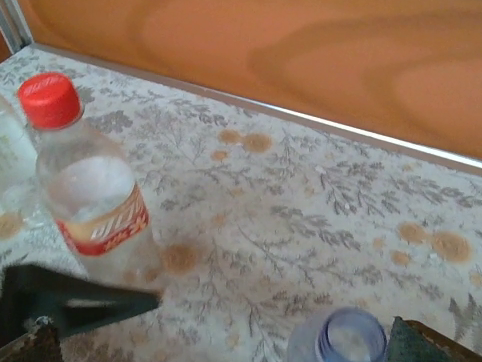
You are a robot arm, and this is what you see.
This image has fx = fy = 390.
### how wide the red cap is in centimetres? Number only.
2.8

